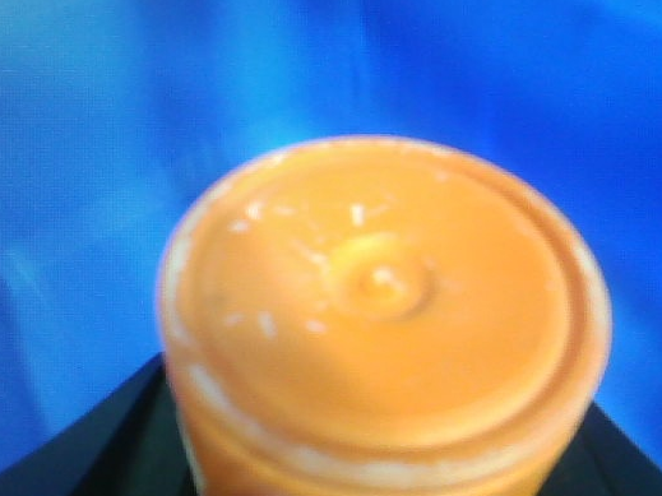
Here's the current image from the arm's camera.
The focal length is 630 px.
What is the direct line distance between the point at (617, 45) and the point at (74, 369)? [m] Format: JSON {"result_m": 0.287}
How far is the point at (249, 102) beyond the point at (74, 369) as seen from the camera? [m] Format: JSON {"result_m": 0.087}
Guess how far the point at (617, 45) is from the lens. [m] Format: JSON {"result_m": 0.247}
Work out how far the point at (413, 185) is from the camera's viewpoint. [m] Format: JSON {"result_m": 0.085}
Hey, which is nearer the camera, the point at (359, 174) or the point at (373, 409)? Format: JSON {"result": "point at (373, 409)"}
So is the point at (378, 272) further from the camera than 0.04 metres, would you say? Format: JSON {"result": true}
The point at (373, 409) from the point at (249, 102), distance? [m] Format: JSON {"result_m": 0.363}
